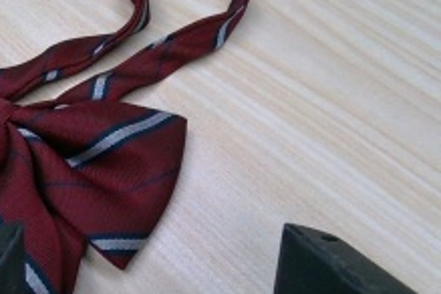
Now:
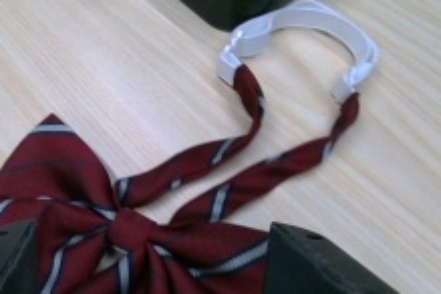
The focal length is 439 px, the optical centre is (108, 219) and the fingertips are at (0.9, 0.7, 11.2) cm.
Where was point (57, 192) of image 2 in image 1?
out of view
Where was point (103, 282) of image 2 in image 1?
out of view
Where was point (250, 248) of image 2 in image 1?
[131, 123]
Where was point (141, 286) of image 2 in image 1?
[2, 172]
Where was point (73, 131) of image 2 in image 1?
out of view
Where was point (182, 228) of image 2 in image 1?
[50, 107]
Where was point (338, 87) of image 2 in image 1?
out of view
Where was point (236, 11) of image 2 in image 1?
out of view
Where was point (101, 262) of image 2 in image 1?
out of view
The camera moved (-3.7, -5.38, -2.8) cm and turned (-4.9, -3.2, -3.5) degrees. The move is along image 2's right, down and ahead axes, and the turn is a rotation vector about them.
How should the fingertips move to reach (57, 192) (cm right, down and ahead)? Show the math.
Match in image 1: out of view, so can't triangulate
Depth ≈ 18.5 cm
Right of the camera = (x − centre x) × depth / focal length = (57 − 108) × 18.5 / 439 = -2.1 cm
Down from the camera = (y − centre y) × depth / focal length = (192 − 219) × 18.5 / 439 = -1.1 cm
Offset = (right, down, depth) − fingertips = (-2.1, -1.1, 18.5) − (0.9, 0.7, 11.2) = (-3.0, -1.8, 7.3) cm
Between the fingers? no
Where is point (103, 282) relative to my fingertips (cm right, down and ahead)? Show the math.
Match in image 1: out of view, so can't triangulate
Depth ≈ 16.4 cm
Right of the camera = (x − centre x) × depth / focal length = (103 − 108) × 16.4 / 439 = -0.2 cm
Down from the camera = (y − centre y) × depth / focal length = (282 − 219) × 16.4 / 439 = 2.4 cm
Offset = (right, down, depth) − fingertips = (-0.2, 2.4, 16.4) − (0.9, 0.7, 11.2) = (-1.1, 1.7, 5.2) cm
Between the fingers? no
